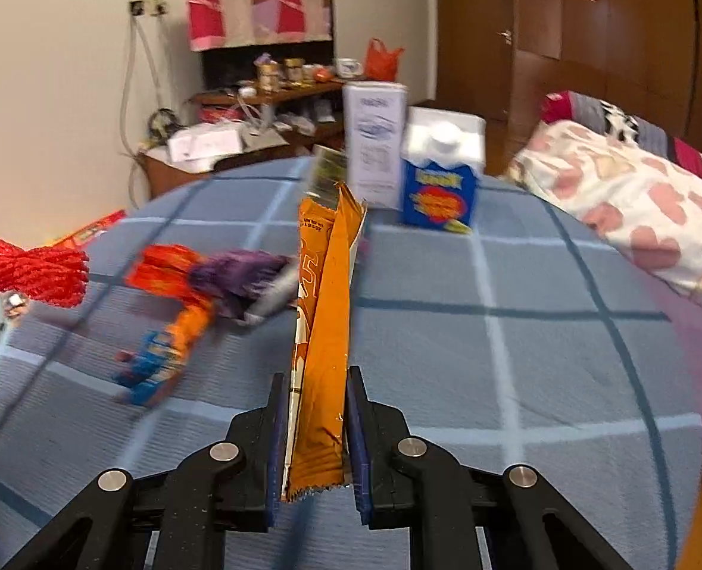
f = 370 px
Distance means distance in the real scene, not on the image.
The Euclidean distance from the spot at (20, 206) to the spot at (185, 447) measures 137.9 centimeters.
The estimated depth of the spot at (20, 206) from the camera is 91.2 centimeters.
Comparing the spot at (486, 106) and the spot at (256, 390), the more distant object is the spot at (486, 106).
The spot at (572, 353) is at a depth of 22.5 centimeters.
The 3D distance between the spot at (93, 50) and the spot at (392, 362) comes to 152.0 centimeters.
Going straight from the spot at (572, 353) to the spot at (256, 390) covers 21.6 centimeters.
The distance from the camera to the spot at (93, 50) is 91.9 centimeters.
Of the spot at (185, 447) and the spot at (392, 362), the camera is closer to the spot at (185, 447).
